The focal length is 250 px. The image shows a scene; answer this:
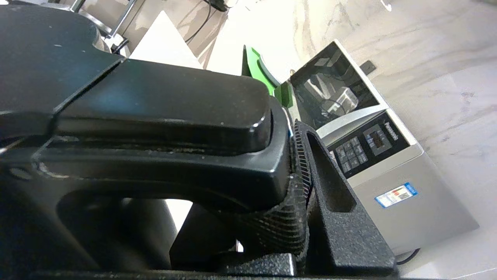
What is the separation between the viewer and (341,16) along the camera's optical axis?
1.385 m

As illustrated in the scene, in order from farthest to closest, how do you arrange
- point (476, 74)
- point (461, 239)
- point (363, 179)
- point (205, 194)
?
point (476, 74) > point (461, 239) > point (363, 179) > point (205, 194)

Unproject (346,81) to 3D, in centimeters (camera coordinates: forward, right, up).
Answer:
(56.9, 22.1, 13.7)

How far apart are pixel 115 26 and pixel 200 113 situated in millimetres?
1354

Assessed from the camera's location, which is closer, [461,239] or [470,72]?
[461,239]

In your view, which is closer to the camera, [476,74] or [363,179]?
[363,179]

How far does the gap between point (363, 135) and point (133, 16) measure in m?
1.200

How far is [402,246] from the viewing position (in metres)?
0.567

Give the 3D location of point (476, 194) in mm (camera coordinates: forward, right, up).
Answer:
(612, 564, -130)

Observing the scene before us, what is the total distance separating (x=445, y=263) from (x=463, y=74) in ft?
1.926

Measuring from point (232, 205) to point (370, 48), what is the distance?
4.392 feet

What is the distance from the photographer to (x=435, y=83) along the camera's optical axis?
2.777 feet

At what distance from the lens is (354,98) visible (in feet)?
1.690

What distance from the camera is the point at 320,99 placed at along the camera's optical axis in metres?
0.608

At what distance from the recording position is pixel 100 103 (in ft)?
0.191

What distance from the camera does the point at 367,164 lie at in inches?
16.58

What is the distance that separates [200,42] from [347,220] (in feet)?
4.553

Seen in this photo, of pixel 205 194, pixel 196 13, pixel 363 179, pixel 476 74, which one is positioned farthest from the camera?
pixel 196 13

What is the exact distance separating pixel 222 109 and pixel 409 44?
1.242 meters

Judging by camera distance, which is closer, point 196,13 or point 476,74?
point 476,74

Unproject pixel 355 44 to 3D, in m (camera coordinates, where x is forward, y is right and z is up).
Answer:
(1.292, 0.554, 0.507)

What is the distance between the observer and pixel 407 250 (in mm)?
575

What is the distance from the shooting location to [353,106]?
19.90 inches
